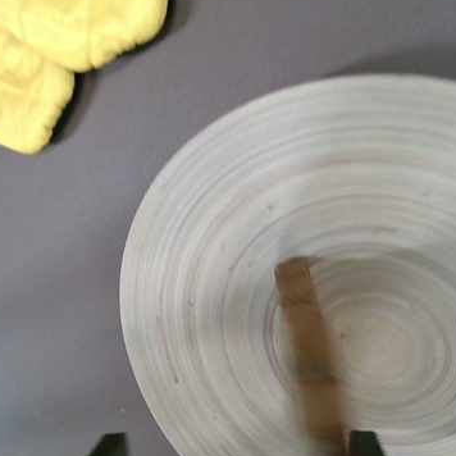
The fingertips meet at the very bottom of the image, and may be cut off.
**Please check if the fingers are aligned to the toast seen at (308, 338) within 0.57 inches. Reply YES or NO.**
NO

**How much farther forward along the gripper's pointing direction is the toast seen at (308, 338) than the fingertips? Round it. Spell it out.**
Two inches

